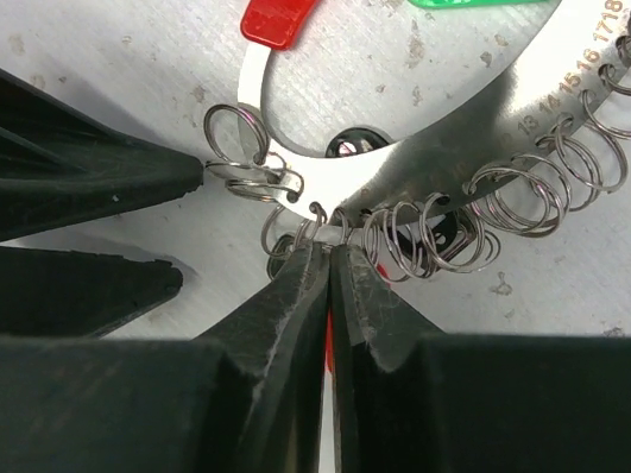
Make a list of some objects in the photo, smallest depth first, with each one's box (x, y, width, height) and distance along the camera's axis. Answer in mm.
1. silver metal ring: [538, 134, 64, 79]; 149 mm
2. silver metal ring: [472, 165, 94, 73]; 158 mm
3. silver metal ring: [203, 103, 67, 62]; 162 mm
4. silver metal ring: [385, 202, 49, 76]; 166 mm
5. silver metal ring: [225, 178, 76, 25]; 169 mm

